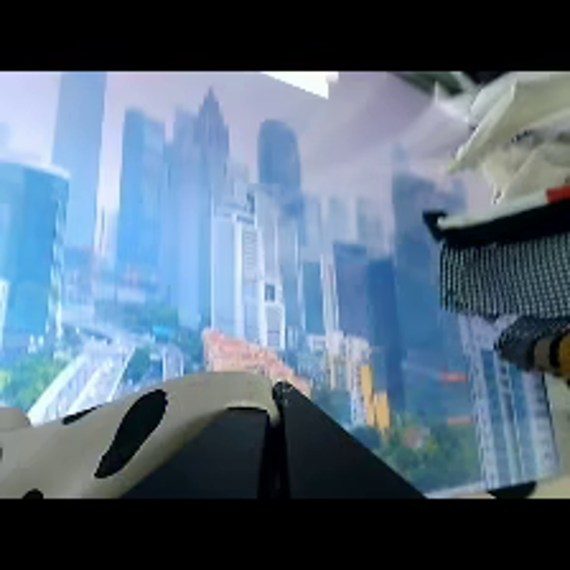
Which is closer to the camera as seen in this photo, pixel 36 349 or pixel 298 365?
pixel 36 349

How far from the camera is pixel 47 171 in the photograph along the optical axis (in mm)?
636

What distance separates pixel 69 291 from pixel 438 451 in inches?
23.41

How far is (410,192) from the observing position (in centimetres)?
106.0

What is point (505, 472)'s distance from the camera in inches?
39.55

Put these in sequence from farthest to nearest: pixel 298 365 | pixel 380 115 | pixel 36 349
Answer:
pixel 380 115 > pixel 298 365 > pixel 36 349

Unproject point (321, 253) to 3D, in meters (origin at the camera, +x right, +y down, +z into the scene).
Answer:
(0.078, -0.061, 0.864)

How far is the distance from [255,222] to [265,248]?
0.036 meters

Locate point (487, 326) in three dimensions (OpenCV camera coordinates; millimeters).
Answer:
(393, 55, 1088)

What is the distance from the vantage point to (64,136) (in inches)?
26.34

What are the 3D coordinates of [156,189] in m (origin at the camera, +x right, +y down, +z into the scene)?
(-0.130, -0.125, 0.718)

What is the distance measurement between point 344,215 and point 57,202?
446 mm

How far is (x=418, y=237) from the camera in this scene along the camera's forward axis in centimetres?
103.2

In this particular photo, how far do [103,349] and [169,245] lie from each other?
15.5cm

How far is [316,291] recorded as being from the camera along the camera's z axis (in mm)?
836

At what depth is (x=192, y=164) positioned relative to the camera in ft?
2.519

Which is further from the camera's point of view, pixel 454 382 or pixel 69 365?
pixel 454 382

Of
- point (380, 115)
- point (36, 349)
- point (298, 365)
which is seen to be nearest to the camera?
point (36, 349)

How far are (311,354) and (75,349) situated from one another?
1.048 ft

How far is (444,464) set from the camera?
2.989ft

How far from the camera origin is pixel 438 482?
2.931 feet

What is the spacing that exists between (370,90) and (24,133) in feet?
2.130
